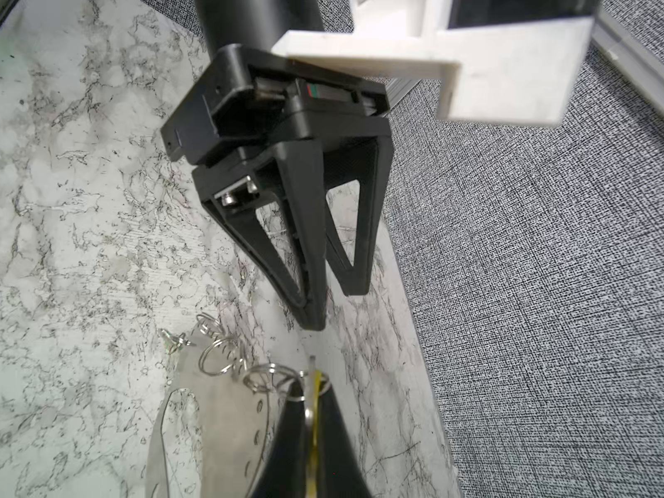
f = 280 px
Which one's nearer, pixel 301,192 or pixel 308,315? pixel 301,192
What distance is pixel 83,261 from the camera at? 27.2 cm
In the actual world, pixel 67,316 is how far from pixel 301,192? 29.0 cm
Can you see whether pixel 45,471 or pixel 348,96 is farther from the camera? pixel 45,471
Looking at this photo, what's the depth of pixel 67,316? 24.8 cm
